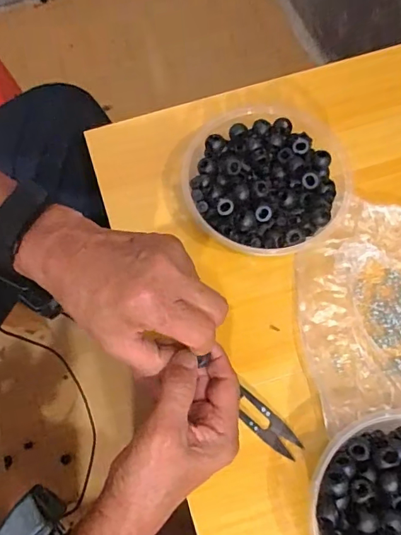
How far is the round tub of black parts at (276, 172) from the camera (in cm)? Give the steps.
Endpoints: (181, 180), (350, 180)
Physical span ≈ 15.6 cm
Apparent span = 350 − 181 = 169 px
Focal length ≈ 480 px
Depth = focal length × physical span / apparent span = 480 × 15.6 / 169 = 44.3 cm
